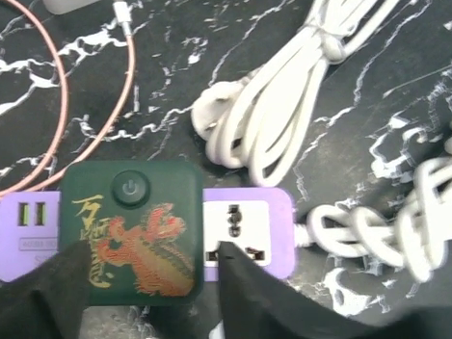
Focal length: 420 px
Ignore everything else; how wide is the dark green adapter?
1. 6.5 inches
2. 3.7 inches
3. 1.2 inches
4. 2.1 inches
4.
Distance of the dark green adapter from the lens?
1. 3.2 inches
2. 0.8 inches
3. 1.6 inches
4. 6.3 inches
4.
